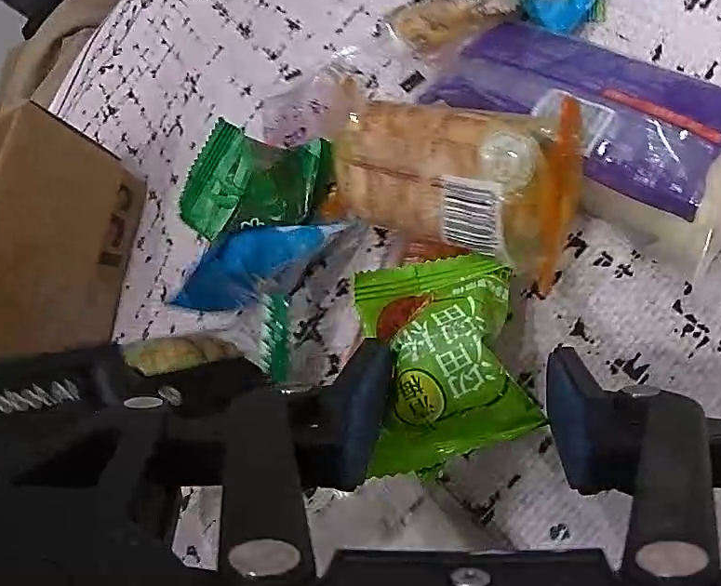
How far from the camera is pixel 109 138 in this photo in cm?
44.9

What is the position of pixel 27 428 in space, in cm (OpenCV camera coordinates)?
(-6.7, 2.9, 12.7)

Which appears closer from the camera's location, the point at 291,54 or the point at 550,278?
the point at 550,278

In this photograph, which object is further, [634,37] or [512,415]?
[634,37]

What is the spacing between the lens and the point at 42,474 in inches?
3.20

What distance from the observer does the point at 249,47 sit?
0.35 meters

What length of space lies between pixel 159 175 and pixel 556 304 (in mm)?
266

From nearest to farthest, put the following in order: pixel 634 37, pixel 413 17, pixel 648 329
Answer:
pixel 648 329, pixel 634 37, pixel 413 17

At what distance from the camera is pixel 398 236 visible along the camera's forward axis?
222 millimetres

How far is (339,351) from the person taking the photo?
0.776 ft

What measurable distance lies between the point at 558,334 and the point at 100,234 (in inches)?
10.26

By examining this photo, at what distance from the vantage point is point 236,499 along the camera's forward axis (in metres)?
0.07

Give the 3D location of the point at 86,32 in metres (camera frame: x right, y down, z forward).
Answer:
(-0.376, -0.329, 0.830)

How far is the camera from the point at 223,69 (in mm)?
358

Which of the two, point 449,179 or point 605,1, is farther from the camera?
point 605,1

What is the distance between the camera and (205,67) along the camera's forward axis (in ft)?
1.24

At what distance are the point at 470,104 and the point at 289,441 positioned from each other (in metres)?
0.14

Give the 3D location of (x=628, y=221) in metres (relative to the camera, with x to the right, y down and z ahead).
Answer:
(0.069, -0.018, 0.170)

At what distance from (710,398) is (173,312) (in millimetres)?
244

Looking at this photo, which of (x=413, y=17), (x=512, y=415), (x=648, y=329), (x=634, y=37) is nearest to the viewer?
(x=512, y=415)

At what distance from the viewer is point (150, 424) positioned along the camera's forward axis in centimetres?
9.0

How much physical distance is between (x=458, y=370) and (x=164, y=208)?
26.1 cm

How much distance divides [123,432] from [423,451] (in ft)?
0.24
